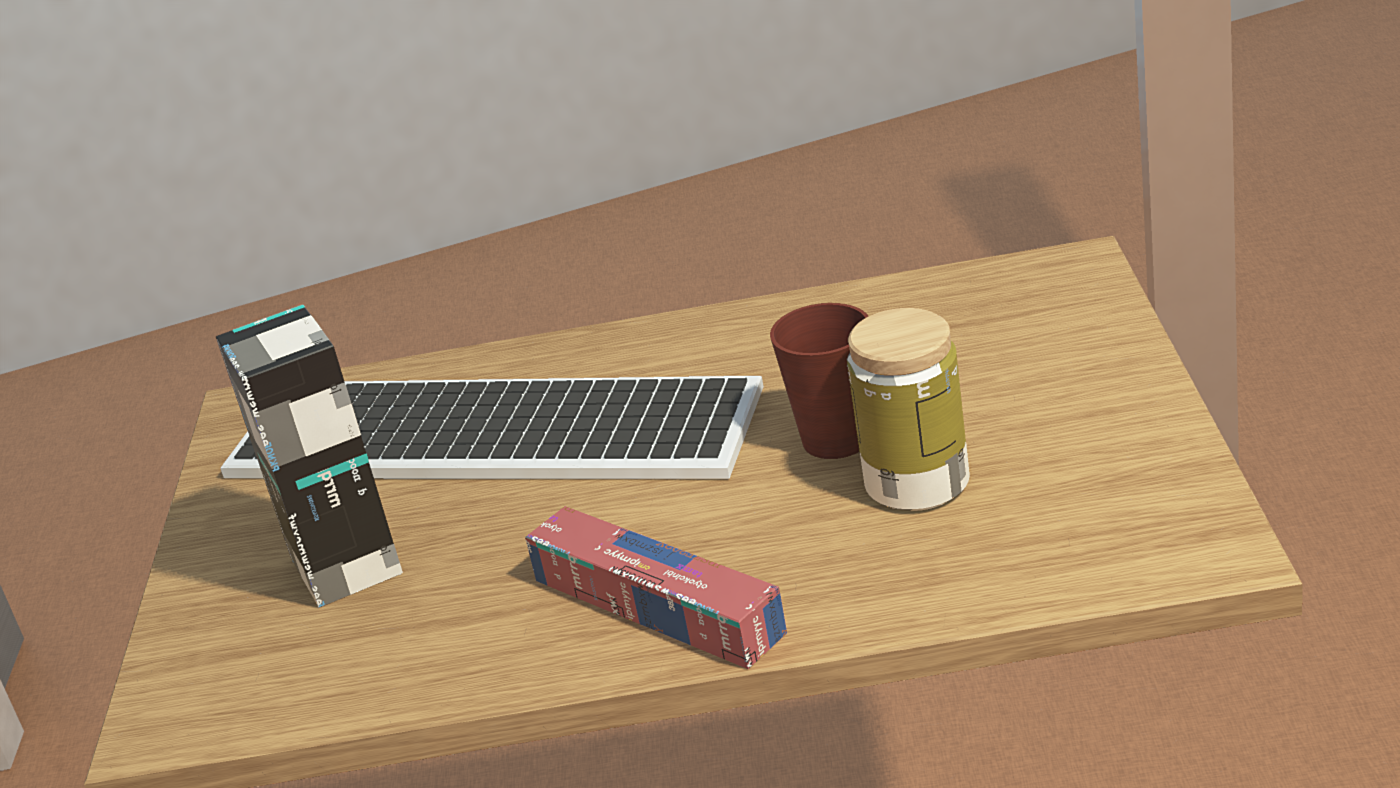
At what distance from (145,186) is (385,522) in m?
2.609

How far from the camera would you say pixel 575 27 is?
3941mm

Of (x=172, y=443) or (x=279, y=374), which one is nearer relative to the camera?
(x=279, y=374)

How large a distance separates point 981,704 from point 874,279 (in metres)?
1.072

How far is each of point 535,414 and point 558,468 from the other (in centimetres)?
8.0

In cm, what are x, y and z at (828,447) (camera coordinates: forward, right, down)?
(147.1, 9.8, 4.1)

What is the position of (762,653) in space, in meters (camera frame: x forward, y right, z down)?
(1.291, 0.042, 0.174)

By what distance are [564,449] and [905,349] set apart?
31.6 centimetres

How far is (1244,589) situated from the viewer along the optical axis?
1.271 meters

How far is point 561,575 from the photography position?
1.378 metres

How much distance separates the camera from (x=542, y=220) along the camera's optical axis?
4.112 m

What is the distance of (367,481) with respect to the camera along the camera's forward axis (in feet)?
4.574

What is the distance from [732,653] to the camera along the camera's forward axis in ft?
4.217

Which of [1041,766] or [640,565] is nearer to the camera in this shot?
[640,565]

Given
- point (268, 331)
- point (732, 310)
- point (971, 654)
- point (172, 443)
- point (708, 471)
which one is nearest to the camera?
point (971, 654)

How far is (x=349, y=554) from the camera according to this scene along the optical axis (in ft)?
4.636

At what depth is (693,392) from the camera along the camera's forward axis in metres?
1.561
